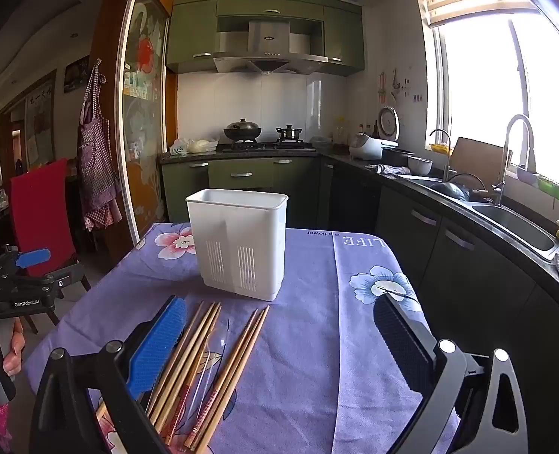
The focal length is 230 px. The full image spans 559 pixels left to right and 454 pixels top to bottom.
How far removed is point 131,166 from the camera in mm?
1165

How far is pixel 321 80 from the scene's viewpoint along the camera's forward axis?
2007 mm

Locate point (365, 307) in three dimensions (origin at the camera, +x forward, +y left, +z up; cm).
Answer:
(33.3, -13.7, -12.6)

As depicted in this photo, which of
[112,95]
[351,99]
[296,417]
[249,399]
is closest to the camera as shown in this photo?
[296,417]

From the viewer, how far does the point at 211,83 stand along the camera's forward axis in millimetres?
1858

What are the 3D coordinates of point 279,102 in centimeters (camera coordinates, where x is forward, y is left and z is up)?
(205.0, -0.1, 123.3)

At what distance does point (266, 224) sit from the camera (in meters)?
0.287

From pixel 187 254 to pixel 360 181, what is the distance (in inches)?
38.80

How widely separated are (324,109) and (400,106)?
902mm

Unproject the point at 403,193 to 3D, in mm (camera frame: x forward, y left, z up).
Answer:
(816, -490, 138)

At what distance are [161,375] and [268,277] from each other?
0.201 meters

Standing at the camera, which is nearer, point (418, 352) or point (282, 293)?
point (418, 352)

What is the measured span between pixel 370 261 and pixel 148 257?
1.592 ft

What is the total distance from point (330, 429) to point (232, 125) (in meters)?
1.979

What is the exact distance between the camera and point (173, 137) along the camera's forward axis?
6.182 ft

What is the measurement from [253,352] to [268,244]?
5.61 inches

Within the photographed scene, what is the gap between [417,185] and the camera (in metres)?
0.806

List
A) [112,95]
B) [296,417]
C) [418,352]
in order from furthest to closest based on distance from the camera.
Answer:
[112,95]
[296,417]
[418,352]

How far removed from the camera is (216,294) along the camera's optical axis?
14.14 inches

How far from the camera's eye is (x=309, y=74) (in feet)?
6.375

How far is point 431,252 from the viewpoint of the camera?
67.1 centimetres

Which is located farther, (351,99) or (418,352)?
(351,99)

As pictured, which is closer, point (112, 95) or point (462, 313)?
point (462, 313)
